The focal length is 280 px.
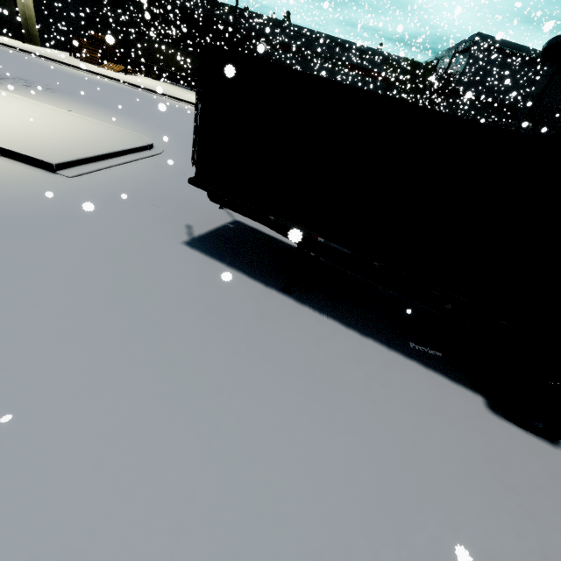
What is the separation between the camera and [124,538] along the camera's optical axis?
2.37 m

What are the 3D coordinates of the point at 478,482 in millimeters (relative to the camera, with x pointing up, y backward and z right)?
(-2546, -3535, 2491)

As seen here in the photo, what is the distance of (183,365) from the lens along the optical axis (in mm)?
3824

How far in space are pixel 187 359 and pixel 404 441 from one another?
10.3 ft

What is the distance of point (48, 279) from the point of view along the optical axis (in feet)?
14.7

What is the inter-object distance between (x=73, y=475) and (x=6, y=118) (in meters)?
12.1

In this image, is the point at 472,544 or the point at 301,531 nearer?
the point at 301,531

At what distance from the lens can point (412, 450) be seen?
3.67 meters

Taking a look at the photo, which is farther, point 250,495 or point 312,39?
point 312,39

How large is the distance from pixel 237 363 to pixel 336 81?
4186 millimetres

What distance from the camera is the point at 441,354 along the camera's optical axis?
17.8 feet

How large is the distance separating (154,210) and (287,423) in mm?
6154

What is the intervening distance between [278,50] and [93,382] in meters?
55.6

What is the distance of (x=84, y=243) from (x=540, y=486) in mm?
8191

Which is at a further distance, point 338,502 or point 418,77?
point 418,77

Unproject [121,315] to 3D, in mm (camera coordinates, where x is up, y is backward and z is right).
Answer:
(-524, -4246, -2408)

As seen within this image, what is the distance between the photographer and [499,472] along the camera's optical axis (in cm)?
371

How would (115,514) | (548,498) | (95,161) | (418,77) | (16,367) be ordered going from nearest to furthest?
(115,514) → (16,367) → (548,498) → (95,161) → (418,77)

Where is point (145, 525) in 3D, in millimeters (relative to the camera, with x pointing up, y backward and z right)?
(-2149, -2461, -1180)

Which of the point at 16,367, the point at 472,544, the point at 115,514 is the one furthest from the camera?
the point at 16,367

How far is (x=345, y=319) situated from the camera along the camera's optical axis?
18.2ft

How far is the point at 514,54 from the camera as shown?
39.8 m

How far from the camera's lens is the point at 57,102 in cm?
1390
